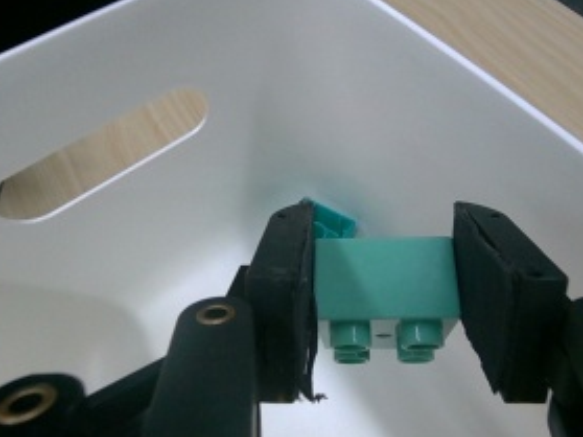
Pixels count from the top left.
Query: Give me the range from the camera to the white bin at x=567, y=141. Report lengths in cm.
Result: approximately 9.9 centimeters
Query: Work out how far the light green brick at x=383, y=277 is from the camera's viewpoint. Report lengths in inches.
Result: approximately 3.7 inches
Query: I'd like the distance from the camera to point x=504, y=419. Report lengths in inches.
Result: approximately 7.7 inches
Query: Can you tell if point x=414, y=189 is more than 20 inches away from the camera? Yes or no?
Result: no
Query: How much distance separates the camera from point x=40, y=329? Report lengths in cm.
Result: approximately 20.4 centimeters
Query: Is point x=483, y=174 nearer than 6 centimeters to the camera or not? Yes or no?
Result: no
